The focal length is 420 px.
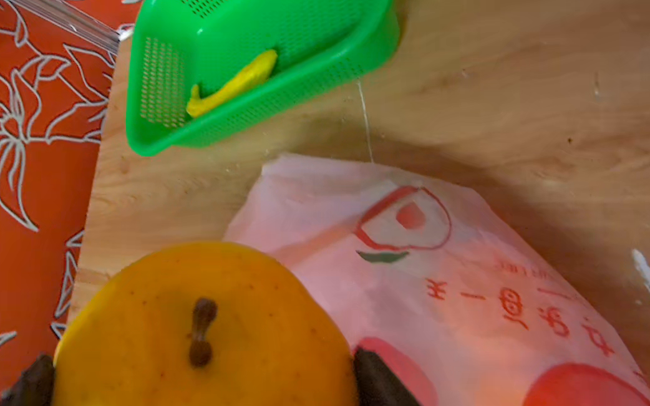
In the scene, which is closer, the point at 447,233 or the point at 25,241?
the point at 447,233

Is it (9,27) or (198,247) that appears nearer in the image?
(198,247)

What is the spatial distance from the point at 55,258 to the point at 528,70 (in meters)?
0.75

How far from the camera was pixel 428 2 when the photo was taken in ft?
1.41

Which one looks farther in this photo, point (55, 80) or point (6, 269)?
point (55, 80)

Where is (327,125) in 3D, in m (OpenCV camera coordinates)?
(0.000, -0.079, 0.464)

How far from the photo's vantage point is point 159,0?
0.55 m

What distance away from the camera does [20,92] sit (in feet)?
2.10

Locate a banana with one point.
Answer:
(234, 82)

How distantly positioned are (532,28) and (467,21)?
0.05 metres

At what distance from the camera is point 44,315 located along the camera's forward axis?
0.68 m

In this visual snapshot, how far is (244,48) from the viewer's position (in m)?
0.55

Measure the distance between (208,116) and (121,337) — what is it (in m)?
0.36

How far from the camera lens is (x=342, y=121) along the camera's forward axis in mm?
455

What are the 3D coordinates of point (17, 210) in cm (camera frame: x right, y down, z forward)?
(-53.5, 2.1, 63.8)

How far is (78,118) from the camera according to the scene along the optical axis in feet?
2.43

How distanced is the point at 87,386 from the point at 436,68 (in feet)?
1.29

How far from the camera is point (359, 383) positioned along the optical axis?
10.1 centimetres
